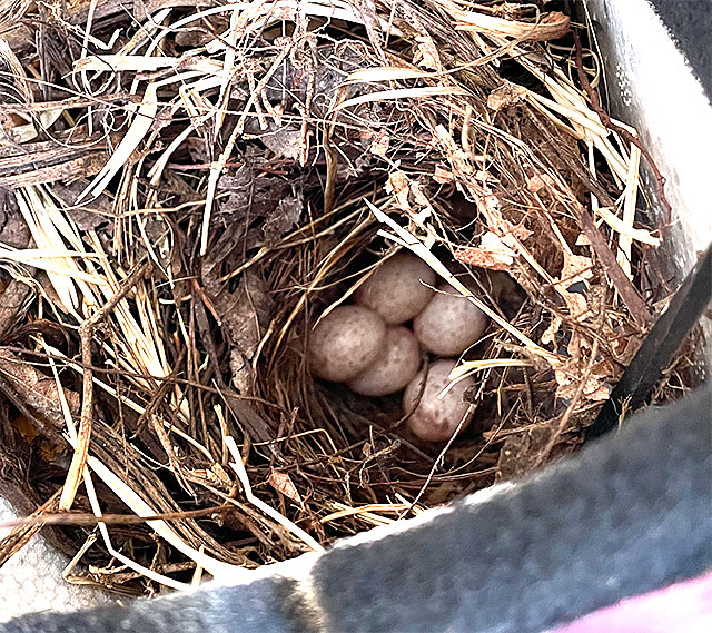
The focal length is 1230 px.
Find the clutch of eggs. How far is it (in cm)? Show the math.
Position in the image: (397, 347)
Endpoints: (357, 289), (466, 423)
Size in the image = √((466 − 357)² + (423 − 289)²) = 173 px
True size ≈ 3.5 cm
Depth = focal length × true size ÷ size in the image = 1230 × 3.5 ÷ 173 = 24.9 cm
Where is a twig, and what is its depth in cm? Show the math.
Position in the image: (88, 385)
Endpoints: (61, 510), (141, 265)
Size in the image = √((141 − 61)² + (510 − 265)²) = 258 px
True size ≈ 4.6 cm
Depth = focal length × true size ÷ size in the image = 1230 × 4.6 ÷ 258 = 21.9 cm
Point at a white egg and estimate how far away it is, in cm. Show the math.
Position in the image: (434, 407)
Endpoints: (428, 441), (445, 358)
Size in the image = √((445 − 428)² + (441 − 358)²) = 85 px
True size ≈ 1.7 cm
Depth = focal length × true size ÷ size in the image = 1230 × 1.7 ÷ 85 = 24.6 cm
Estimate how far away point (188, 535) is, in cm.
21.7
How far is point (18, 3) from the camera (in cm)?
22.4
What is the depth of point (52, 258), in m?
0.231
